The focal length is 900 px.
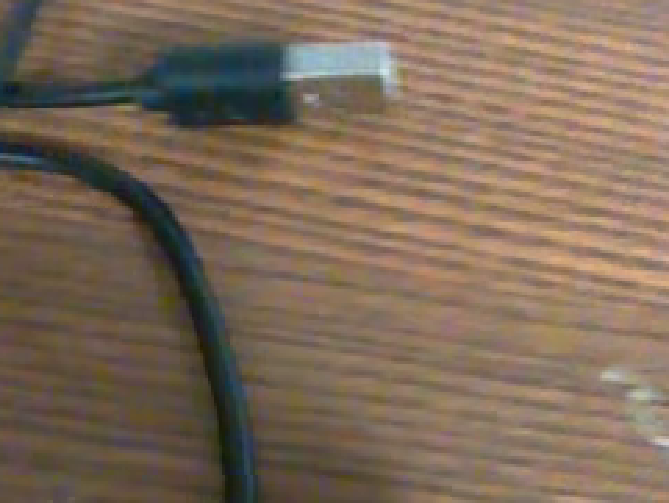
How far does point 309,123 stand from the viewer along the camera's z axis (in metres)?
0.122

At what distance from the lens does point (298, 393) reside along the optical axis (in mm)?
108

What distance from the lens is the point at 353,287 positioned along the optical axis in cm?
11.3

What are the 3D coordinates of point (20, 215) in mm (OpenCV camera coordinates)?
(-41, -5, 116)

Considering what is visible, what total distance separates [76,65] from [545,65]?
0.066m

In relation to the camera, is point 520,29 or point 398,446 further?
point 520,29

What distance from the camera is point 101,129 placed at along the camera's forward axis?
0.398ft

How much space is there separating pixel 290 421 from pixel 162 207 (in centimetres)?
3.2

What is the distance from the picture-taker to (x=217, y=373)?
107 millimetres

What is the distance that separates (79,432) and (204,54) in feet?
0.166

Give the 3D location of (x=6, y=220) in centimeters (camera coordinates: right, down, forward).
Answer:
(-4.2, -0.4, 11.5)

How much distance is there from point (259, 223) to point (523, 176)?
0.117 feet

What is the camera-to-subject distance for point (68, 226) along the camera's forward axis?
115 millimetres

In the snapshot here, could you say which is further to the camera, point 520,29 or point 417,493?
point 520,29

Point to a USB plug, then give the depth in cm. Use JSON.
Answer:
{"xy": [345, 73], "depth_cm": 11.8}

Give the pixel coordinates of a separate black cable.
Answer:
[184, 265]

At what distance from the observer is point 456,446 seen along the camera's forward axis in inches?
4.18

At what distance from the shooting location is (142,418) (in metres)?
0.106
